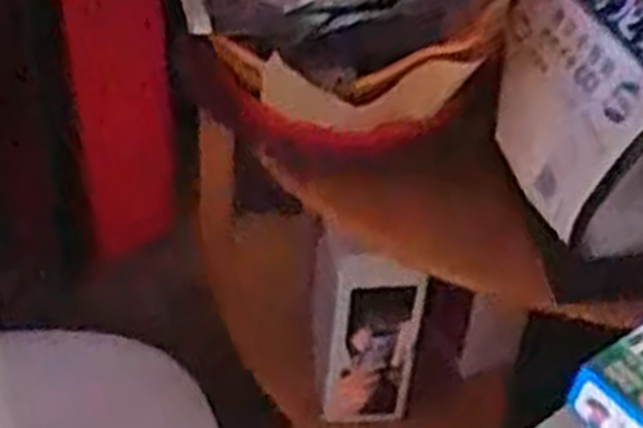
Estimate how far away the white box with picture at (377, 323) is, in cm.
89.4
